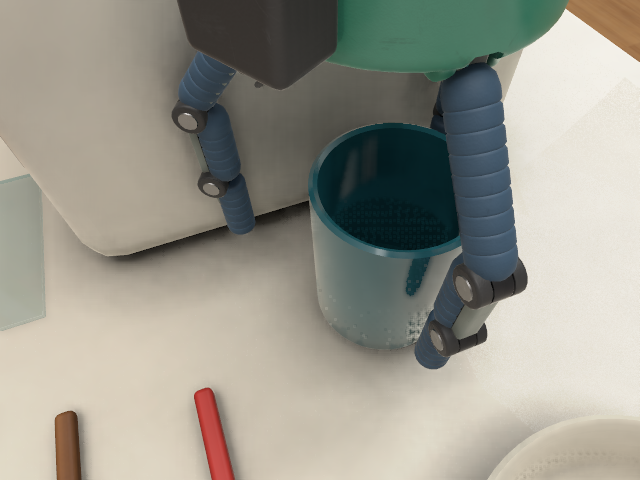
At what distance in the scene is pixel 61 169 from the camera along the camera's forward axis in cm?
22.0

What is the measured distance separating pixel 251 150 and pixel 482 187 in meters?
0.157

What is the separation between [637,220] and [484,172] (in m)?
0.254

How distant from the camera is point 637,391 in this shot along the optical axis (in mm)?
244

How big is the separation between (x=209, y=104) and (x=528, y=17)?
124mm

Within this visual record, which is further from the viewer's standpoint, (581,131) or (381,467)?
(581,131)

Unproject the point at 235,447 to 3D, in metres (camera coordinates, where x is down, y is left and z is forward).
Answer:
(0.105, 0.043, 0.231)

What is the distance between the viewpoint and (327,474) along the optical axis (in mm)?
223

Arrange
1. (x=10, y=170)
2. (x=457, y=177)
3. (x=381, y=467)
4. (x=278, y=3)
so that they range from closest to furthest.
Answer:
1. (x=278, y=3)
2. (x=457, y=177)
3. (x=381, y=467)
4. (x=10, y=170)

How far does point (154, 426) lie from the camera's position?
238mm

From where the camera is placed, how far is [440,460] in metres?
0.226

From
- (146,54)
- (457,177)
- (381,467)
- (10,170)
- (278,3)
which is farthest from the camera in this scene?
(10,170)

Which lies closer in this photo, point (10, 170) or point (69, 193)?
point (69, 193)

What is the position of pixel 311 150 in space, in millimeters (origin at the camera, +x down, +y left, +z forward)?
(-53, 5, 270)

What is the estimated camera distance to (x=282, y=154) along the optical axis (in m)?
0.264

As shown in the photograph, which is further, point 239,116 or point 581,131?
point 581,131

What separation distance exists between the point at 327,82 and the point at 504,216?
0.141 metres

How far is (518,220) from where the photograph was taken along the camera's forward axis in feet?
1.025

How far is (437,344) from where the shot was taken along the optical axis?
0.581 ft

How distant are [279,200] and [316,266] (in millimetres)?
74

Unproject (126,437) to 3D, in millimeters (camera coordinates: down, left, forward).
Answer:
(102, 100, 235)

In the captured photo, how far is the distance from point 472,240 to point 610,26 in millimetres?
2125

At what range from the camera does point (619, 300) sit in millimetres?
275
